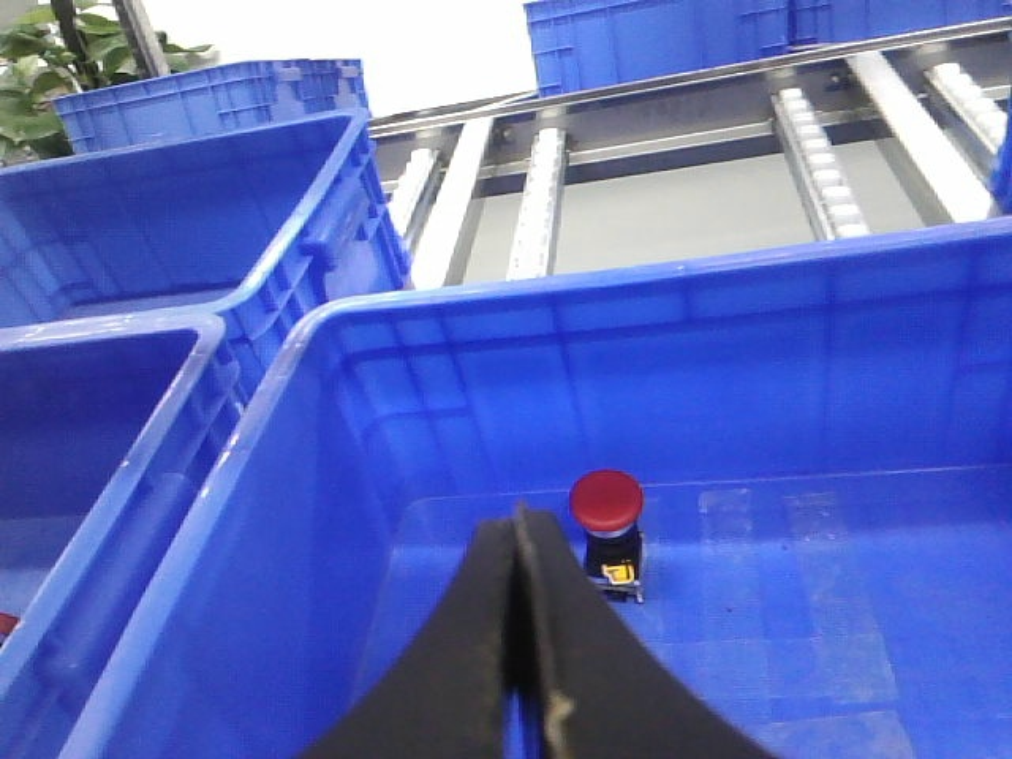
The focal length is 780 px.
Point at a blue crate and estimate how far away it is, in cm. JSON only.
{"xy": [237, 95], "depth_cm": 147.1}
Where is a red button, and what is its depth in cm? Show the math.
Location: (606, 497)
Edges: (570, 501), (642, 501)
Size in pixels = 642 - 570 = 72 px
Physical size: about 3.7 cm
Distance = focal length * physical size / size in pixels = 780 * 3.7 / 72 = 40.1 cm
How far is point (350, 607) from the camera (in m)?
0.44
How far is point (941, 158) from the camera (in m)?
0.72
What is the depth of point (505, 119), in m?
1.05
